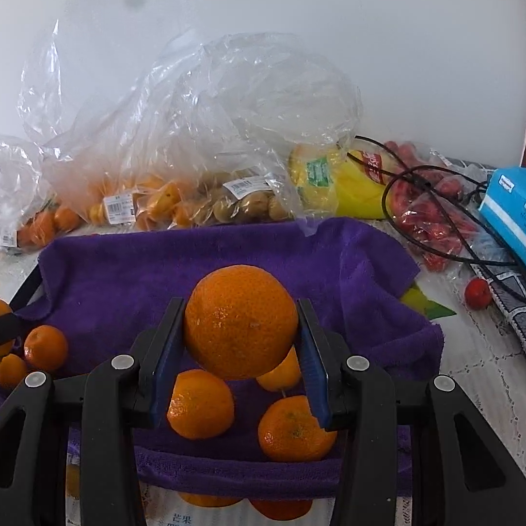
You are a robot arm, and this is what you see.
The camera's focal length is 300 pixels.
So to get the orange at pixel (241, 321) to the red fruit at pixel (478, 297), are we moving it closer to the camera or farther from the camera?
farther

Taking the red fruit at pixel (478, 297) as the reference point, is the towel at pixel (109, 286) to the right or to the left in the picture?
left

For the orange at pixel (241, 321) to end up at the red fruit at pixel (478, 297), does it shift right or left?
right

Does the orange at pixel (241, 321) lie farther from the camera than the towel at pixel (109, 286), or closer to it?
closer

